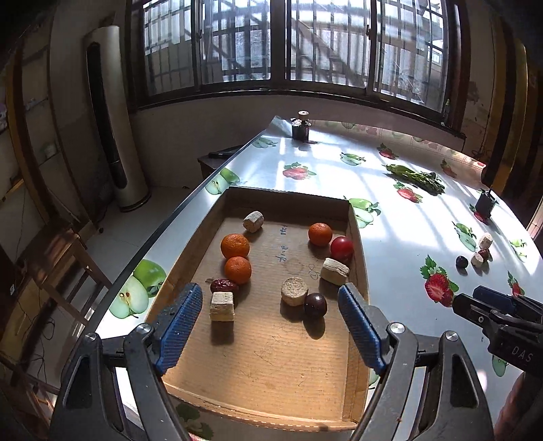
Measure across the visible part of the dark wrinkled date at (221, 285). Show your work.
Physical span ≈ 3.1 cm
Endpoints: (210, 285), (238, 286)
Span in pixels = √((238 - 210)² + (286 - 285)²) = 28 px
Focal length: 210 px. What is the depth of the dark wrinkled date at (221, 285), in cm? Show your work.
Distance = focal length × physical span / span in pixels = 210 × 3.1 / 28 = 23.2 cm
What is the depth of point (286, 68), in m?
1.121
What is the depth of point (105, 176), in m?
1.440
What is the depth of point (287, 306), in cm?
21.7
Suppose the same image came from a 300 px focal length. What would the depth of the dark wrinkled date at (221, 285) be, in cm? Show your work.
Distance = focal length × physical span / span in pixels = 300 × 3.1 / 28 = 33.2 cm
